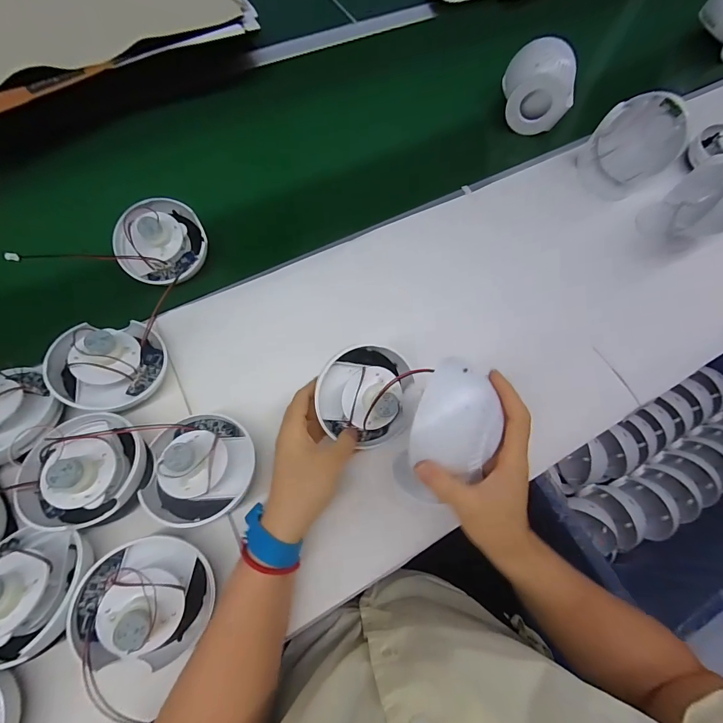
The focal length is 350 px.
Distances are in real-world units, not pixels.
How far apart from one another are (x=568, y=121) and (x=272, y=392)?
4.443ft

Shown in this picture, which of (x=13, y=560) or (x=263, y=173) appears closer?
(x=13, y=560)

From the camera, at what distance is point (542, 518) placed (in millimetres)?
555

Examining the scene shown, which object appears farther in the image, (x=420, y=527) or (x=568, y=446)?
(x=568, y=446)

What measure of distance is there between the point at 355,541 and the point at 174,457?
0.196 m

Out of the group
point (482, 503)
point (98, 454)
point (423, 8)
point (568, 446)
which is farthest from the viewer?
point (423, 8)

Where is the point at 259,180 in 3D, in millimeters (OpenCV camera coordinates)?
(-222, -394, 765)

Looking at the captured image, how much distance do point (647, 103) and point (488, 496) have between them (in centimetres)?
58.1

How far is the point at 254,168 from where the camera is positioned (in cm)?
75.2

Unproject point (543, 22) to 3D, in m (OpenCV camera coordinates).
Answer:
(0.407, -0.759, 0.789)

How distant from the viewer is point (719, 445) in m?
0.655

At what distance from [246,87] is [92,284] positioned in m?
0.476

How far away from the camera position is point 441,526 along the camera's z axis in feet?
1.242

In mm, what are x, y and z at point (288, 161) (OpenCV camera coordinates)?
(-162, -442, 778)

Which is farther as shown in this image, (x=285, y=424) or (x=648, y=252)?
(x=648, y=252)

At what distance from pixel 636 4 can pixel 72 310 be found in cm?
148.4

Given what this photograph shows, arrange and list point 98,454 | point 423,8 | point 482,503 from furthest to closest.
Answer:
point 423,8, point 98,454, point 482,503

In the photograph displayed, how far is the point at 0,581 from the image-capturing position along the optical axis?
0.275m

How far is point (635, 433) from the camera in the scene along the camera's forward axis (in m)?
0.661

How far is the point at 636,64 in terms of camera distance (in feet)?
3.507

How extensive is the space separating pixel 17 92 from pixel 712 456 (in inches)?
49.48

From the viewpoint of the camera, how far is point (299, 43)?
0.681 metres

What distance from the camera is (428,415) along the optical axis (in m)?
0.278
